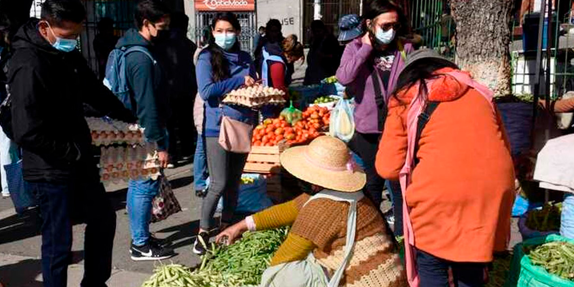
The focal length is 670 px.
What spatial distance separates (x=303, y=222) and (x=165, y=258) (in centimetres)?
227

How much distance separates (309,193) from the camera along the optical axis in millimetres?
3473

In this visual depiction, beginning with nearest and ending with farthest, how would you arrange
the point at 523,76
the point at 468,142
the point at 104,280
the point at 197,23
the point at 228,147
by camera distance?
the point at 468,142 < the point at 104,280 < the point at 228,147 < the point at 523,76 < the point at 197,23

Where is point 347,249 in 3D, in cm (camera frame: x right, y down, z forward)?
(29, 50, 319)

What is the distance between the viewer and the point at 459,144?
2.96 metres

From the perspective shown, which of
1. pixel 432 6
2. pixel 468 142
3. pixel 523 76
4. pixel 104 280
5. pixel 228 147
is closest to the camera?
pixel 468 142

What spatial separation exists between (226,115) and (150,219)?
3.19 ft

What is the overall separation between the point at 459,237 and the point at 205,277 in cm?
145

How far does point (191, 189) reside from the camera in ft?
24.7

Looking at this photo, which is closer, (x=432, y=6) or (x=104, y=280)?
(x=104, y=280)

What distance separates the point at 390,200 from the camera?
6590 mm

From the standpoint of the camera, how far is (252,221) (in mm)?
3465

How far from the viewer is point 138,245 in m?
5.09

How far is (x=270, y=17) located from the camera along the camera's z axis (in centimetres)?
1838

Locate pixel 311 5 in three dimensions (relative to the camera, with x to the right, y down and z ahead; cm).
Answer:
(70, -389, 1894)

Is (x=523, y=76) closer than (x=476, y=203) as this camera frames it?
No

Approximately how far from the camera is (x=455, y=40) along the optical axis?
8172 millimetres

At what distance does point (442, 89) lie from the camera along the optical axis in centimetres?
302

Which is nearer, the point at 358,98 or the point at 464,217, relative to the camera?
the point at 464,217

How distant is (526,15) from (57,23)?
6.90m

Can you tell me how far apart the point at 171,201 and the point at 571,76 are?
209 inches

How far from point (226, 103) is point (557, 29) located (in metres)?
4.74

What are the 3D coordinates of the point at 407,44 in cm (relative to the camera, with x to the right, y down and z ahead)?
(89, -74, 498)
